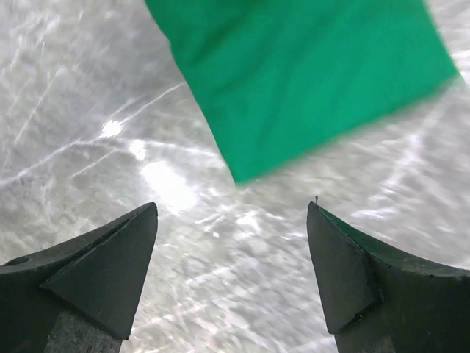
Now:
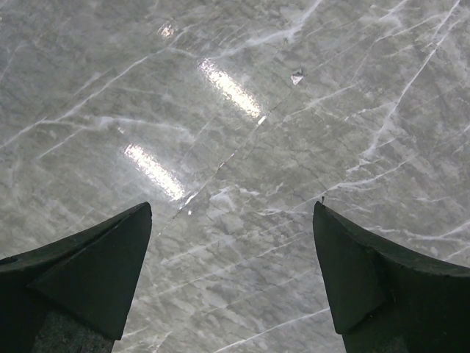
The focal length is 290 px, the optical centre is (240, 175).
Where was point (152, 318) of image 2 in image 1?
[175, 336]
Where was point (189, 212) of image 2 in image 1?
[215, 234]
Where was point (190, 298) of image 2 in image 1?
[213, 318]
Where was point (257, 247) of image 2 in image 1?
[280, 270]
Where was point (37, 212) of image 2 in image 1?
[67, 228]
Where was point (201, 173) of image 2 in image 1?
[228, 197]
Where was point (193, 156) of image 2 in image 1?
[221, 180]
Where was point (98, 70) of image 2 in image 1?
[132, 95]
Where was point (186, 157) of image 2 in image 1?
[214, 181]
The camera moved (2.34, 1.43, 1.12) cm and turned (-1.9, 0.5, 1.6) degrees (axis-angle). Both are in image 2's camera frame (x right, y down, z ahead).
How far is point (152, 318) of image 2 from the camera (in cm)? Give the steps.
Same point in image 1: (175, 336)
Lens distortion: small
Corrected for the turn = (175, 336) rotated by (1.9, -0.5, -1.6) degrees = (178, 326)
Shift in x = 178 - 152 = 26 px
Pixels from centre = 178 - 240 = -62 px
Depth = (focal length × move right - pixels from centre × move ahead) / shift = (290 × 2.34 - (-62) × 1.12) / 26 = (678.6 - (-69.44)) / 26 = 748.04 / 26 = 28.8 cm
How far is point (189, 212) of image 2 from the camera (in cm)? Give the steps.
Same point in image 1: (215, 234)
Lens distortion: small
Corrected for the turn = (215, 234) rotated by (1.9, -0.5, -1.6) degrees = (214, 225)
Shift in x = 214 - 189 = 25 px
Pixels from centre = 214 - 240 = -26 px
Depth = (focal length × move right - pixels from centre × move ahead) / shift = (290 × 2.34 - (-26) × 1.12) / 25 = (678.6 - (-29.12)) / 25 = 707.72 / 25 = 28.3 cm
